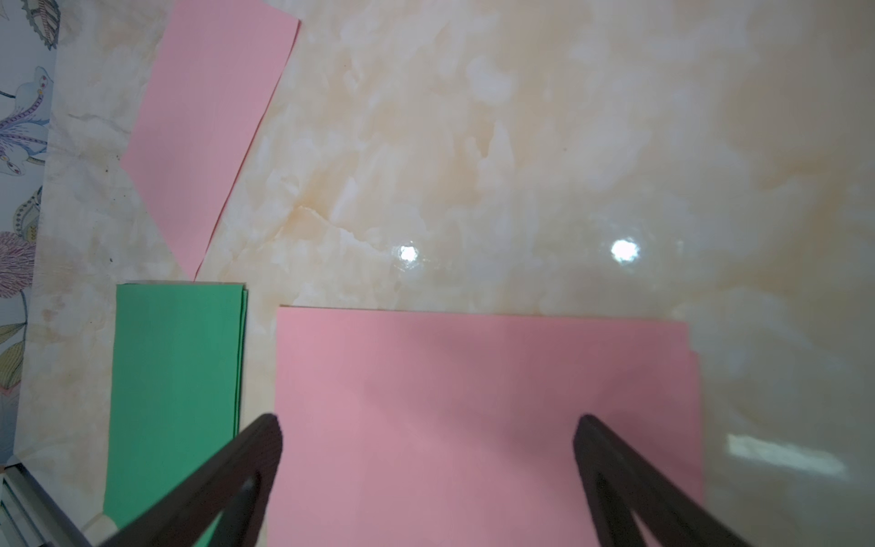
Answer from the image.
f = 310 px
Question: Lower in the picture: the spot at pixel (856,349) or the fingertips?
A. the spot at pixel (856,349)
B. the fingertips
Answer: B.

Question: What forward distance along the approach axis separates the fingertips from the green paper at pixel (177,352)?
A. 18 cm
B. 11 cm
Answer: B.

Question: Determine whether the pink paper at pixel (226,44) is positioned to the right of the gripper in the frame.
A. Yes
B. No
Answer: B.

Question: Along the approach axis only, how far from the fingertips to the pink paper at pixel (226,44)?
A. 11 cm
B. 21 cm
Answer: B.

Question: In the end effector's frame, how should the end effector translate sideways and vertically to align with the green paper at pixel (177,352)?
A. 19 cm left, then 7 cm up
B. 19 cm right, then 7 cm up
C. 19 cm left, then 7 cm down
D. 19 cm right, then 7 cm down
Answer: C.

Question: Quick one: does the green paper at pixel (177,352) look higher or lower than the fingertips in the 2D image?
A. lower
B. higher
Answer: B.

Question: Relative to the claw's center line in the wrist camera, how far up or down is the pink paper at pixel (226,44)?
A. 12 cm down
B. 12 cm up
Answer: B.

